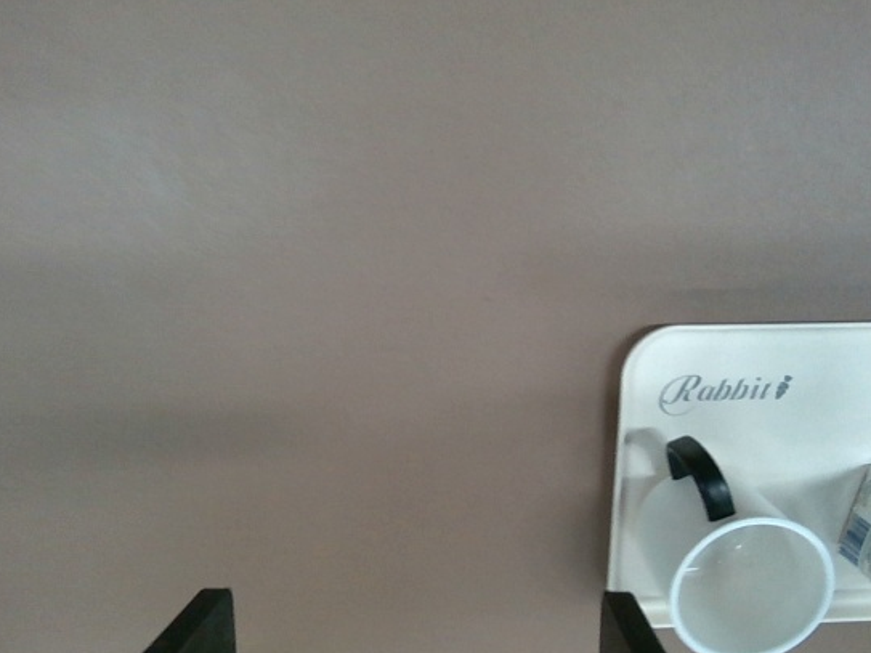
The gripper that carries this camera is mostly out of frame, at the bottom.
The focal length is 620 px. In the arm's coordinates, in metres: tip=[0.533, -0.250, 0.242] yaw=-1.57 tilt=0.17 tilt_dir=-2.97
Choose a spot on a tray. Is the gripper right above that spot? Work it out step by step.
Tray: pixel (794, 406)
Where the gripper would land: (428, 392)
Error right in the picture: about 0.243 m
Error up in the picture: about -0.016 m
Picture right, in the arm's axes = (cos(yaw), sin(yaw)) = (cos(-1.57), sin(-1.57)) = (0.001, -1.000)
Picture up, in the arm's axes = (-sin(yaw), cos(yaw)) = (1.000, 0.001)
Move = error right * picture right + error up * picture up = 0.243 * (0.001, -1.000) + (-0.016) * (1.000, 0.001) = (-0.016, -0.243) m
Goal = tip + move = (0.533, -0.250) + (-0.016, -0.243) = (0.517, -0.493) m
Length of the move = sqrt((-0.016)^2 + (-0.243)^2) = 0.244 m
Lined up (within 0.02 m)? 0.244 >= 0.02, so no
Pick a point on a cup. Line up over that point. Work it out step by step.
Cup: pixel (748, 576)
Where the gripper would land: (428, 392)
Error right in the picture: about 0.212 m
Error up in the picture: about -0.128 m
Picture right, in the arm's axes = (cos(yaw), sin(yaw)) = (cos(-1.57), sin(-1.57)) = (0.001, -1.000)
Picture up, in the arm's axes = (-sin(yaw), cos(yaw)) = (1.000, 0.001)
Move = error right * picture right + error up * picture up = 0.212 * (0.001, -1.000) + (-0.128) * (1.000, 0.001) = (-0.128, -0.212) m
Goal = tip + move = (0.533, -0.250) + (-0.128, -0.212) = (0.405, -0.462) m
Length of the move = sqrt((-0.128)^2 + (-0.212)^2) = 0.248 m
Already lined up (within 0.02 m)? 0.248 >= 0.02, so no
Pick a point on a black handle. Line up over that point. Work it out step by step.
Black handle: pixel (687, 456)
Where the gripper would land: (428, 392)
Error right in the picture: about 0.150 m
Error up in the picture: about -0.028 m
Picture right, in the arm's axes = (cos(yaw), sin(yaw)) = (cos(-1.57), sin(-1.57)) = (0.001, -1.000)
Picture up, in the arm's axes = (-sin(yaw), cos(yaw)) = (1.000, 0.001)
Move = error right * picture right + error up * picture up = 0.150 * (0.001, -1.000) + (-0.028) * (1.000, 0.001) = (-0.028, -0.150) m
Goal = tip + move = (0.533, -0.250) + (-0.028, -0.150) = (0.505, -0.400) m
Length of the move = sqrt((-0.028)^2 + (-0.150)^2) = 0.153 m
Already lined up (within 0.02 m)? 0.153 >= 0.02, so no
